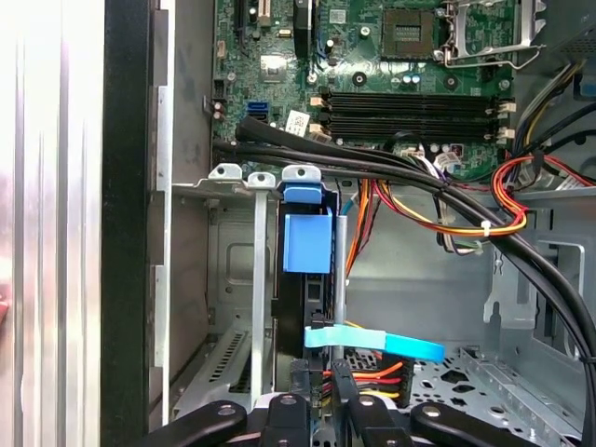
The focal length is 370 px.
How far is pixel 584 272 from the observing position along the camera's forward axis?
0.216 m

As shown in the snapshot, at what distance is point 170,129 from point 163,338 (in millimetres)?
90

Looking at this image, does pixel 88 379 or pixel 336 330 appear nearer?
pixel 336 330

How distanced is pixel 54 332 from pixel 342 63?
348mm

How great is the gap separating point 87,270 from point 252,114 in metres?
0.204

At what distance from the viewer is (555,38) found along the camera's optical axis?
0.261m

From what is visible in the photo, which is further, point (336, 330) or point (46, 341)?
point (46, 341)

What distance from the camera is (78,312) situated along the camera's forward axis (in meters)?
0.331

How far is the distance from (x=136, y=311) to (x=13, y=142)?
0.920 feet

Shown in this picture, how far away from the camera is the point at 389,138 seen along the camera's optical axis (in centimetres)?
29.7

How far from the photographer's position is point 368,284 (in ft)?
1.065

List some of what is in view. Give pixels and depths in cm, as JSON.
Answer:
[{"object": "disk", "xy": [307, 244], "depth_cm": 16.6}]

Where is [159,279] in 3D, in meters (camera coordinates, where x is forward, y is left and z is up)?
(0.158, 0.060, -0.023)

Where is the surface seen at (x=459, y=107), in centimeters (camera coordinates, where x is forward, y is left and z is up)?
(29.6, -13.1, 9.7)

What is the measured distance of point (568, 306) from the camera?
0.199m

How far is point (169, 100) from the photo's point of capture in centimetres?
15.6

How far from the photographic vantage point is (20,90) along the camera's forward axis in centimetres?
32.6

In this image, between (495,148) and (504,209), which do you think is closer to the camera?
(504,209)
